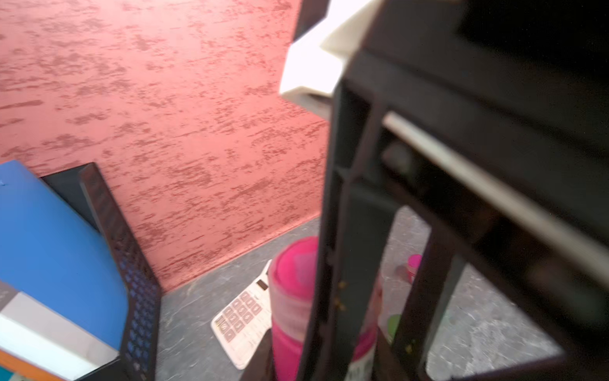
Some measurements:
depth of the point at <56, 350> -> Around 0.319 meters
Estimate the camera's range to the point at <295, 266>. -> Around 0.074 meters
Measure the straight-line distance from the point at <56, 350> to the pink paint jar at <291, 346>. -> Around 0.396 meters
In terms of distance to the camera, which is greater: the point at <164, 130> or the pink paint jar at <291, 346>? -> The point at <164, 130>
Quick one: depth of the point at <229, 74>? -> Around 0.551 meters
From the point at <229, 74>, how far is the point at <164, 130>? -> Around 0.166 meters
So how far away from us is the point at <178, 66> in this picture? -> Around 0.511 meters
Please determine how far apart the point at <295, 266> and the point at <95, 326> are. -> Around 0.439 meters
